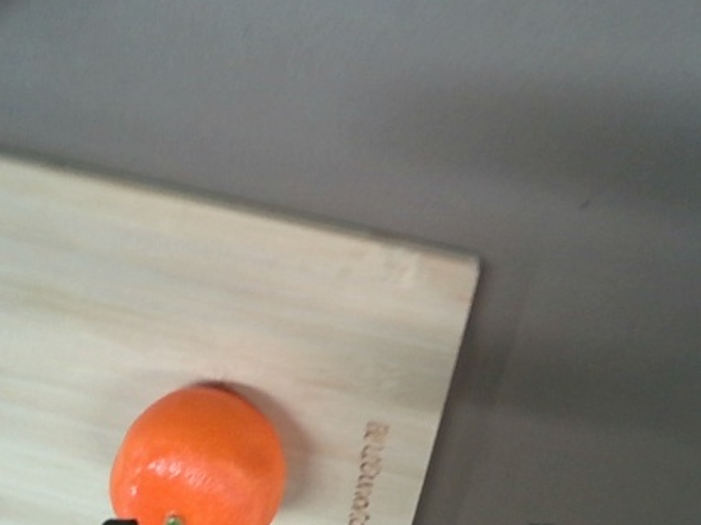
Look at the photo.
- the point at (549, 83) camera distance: 252 millimeters
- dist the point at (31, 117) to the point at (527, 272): 223 millimeters
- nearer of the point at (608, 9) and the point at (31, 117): the point at (608, 9)
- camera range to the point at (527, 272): 276 millimeters
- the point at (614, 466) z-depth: 297 millimeters
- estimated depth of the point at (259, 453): 274 millimeters
